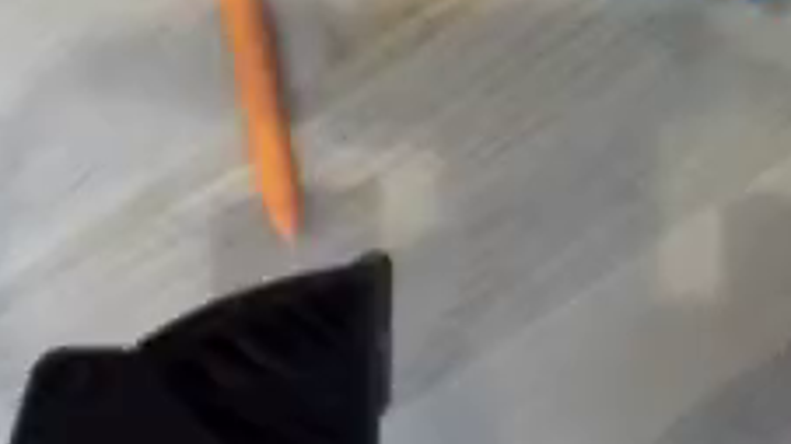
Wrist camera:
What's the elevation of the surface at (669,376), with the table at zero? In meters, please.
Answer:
About 0.000 meters
